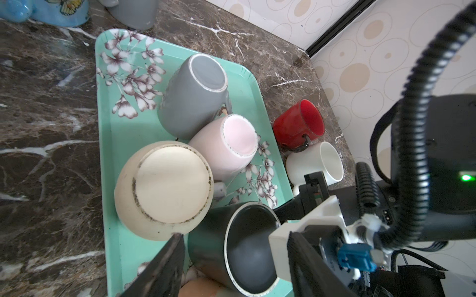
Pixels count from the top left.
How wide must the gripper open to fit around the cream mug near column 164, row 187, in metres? 0.079 m
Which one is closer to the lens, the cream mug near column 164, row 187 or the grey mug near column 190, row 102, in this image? the cream mug
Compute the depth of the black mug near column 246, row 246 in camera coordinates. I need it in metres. 0.162 m
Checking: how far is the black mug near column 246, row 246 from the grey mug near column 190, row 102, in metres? 0.162 m
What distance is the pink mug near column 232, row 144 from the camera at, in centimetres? 18.4 cm
